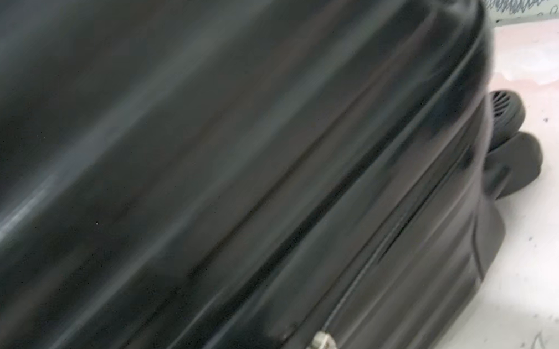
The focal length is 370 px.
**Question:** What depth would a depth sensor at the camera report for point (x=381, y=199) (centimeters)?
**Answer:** About 9.3 cm.

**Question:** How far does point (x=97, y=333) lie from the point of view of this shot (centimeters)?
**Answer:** About 6.6 cm.

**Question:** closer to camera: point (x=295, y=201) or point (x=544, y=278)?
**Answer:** Point (x=295, y=201).

